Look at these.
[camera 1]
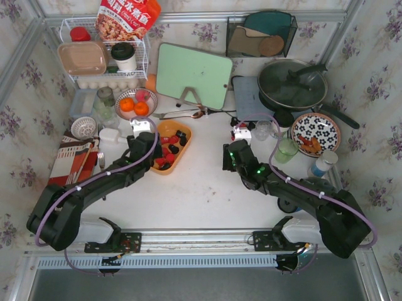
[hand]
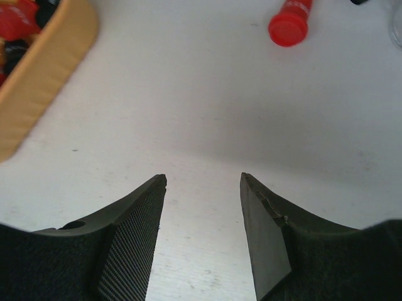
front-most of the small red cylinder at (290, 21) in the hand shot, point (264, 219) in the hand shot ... point (264, 219) in the hand shot
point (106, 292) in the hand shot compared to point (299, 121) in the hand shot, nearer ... point (106, 292) in the hand shot
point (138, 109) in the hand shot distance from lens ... 10 inches
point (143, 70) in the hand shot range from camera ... 10 inches
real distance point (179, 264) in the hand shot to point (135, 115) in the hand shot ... 6 inches
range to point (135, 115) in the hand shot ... 10 inches
